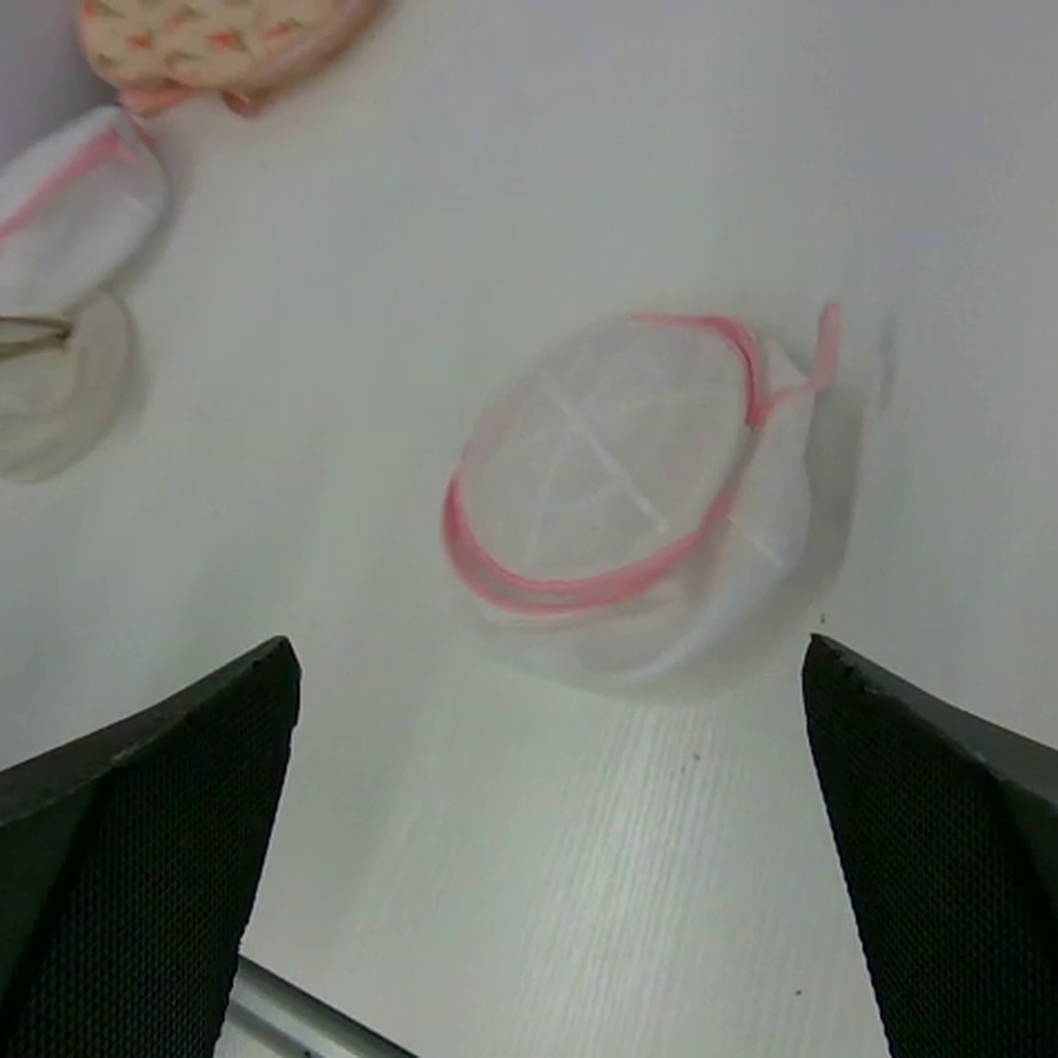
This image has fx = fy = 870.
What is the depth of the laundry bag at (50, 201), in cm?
63.8
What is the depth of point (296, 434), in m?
0.535
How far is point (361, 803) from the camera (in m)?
0.442
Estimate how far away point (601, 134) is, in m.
0.505
